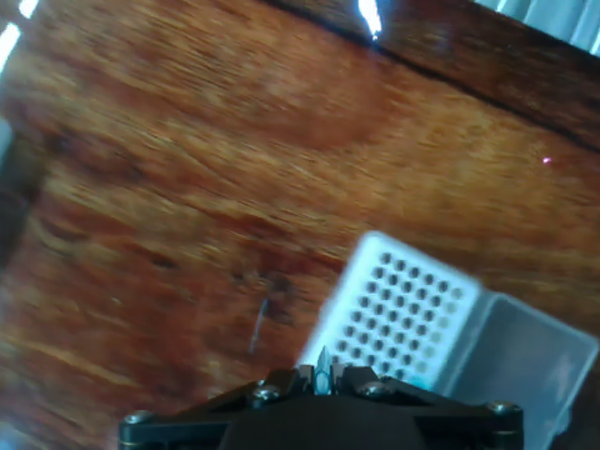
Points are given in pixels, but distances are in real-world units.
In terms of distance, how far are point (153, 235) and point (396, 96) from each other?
8.23 inches

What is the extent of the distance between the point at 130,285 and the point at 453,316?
0.232 metres

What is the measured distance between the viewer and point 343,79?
0.422m

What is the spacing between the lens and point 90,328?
1.393ft

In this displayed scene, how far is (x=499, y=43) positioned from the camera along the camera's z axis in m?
0.420

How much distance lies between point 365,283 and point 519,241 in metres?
0.137

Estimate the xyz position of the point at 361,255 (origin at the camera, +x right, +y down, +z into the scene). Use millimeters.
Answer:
(41, 20, 369)

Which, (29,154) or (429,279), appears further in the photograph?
(29,154)

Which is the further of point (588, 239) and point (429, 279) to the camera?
point (588, 239)

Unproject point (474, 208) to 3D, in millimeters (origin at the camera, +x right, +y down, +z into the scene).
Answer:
(132, -13, 420)

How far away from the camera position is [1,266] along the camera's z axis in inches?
16.76

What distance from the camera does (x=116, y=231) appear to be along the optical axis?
42.5 centimetres

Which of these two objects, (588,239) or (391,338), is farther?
(588,239)

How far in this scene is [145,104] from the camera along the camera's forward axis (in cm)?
42.5

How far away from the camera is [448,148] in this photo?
42.0cm

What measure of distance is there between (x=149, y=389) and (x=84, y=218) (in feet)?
0.440

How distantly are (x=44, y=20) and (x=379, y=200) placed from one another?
28.0cm

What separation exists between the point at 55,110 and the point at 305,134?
18.3cm

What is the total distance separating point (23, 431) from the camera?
16.73 inches

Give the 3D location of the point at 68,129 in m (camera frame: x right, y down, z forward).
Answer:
(-0.169, -0.070, 0.425)

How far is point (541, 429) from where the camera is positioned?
40.8 centimetres
